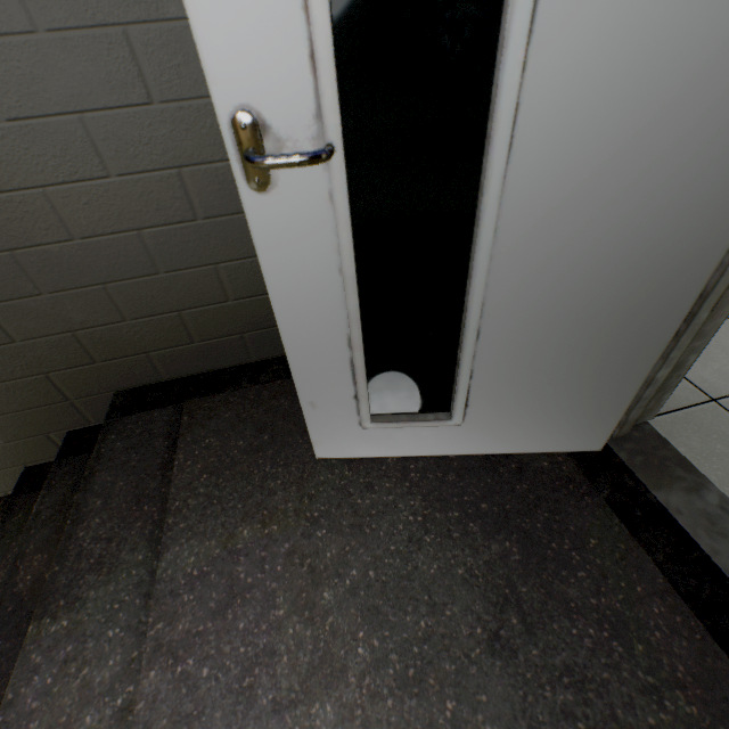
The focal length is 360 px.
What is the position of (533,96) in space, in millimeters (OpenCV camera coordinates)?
(271, -430, 584)

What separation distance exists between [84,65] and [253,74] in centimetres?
77

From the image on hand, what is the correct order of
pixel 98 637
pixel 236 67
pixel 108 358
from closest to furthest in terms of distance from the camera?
pixel 236 67 < pixel 98 637 < pixel 108 358

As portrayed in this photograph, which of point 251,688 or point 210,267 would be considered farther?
point 210,267

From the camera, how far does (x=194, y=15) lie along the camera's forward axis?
0.53 m

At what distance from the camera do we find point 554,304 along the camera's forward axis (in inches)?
33.4

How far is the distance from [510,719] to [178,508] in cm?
106

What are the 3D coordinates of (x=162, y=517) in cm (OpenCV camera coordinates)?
(-66, 50, 119)

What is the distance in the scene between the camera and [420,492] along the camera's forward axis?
3.89 feet

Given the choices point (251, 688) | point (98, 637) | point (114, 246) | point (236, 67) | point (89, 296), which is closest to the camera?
point (236, 67)

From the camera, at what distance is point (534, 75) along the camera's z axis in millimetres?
567

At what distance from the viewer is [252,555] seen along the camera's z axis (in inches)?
42.6

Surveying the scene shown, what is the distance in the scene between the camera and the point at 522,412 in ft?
3.65

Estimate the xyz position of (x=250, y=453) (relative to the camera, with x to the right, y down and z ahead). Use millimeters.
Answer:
(-423, 330, 1346)

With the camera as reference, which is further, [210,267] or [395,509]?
[210,267]

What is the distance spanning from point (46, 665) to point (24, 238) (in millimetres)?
1236

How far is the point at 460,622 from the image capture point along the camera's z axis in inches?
36.4

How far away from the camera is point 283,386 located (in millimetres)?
1592

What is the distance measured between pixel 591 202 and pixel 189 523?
1.37 meters

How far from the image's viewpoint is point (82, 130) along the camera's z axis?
105cm

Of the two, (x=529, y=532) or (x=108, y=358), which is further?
(x=108, y=358)

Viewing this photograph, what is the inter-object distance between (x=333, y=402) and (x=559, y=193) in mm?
756

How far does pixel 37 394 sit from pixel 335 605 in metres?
1.54
